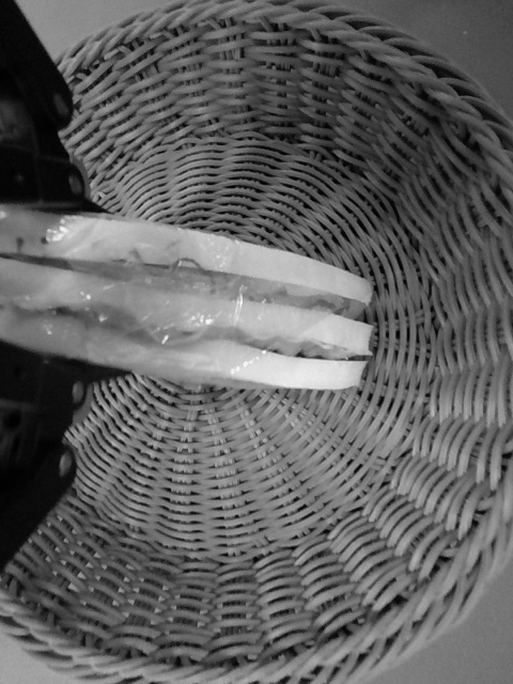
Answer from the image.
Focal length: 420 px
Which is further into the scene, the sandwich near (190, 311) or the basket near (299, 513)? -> That's the basket.
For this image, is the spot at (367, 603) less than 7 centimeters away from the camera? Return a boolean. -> False
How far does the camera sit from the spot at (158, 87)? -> Estimated at 20.9 centimeters.
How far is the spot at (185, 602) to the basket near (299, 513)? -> About 6.2 centimeters, straight-line.
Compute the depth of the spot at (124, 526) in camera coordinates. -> 21.0 centimeters, roughly.
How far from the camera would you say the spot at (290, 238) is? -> Approximately 20.5 centimeters.
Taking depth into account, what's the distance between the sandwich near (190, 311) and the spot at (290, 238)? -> approx 8.9 centimeters
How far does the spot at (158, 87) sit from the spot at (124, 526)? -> I get 22.4 centimeters.
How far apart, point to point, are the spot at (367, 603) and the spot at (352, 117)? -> Roughly 20.0 centimeters.
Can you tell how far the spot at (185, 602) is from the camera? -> I'd say 17.9 centimeters.
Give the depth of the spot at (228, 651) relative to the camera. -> Around 15.5 centimeters.
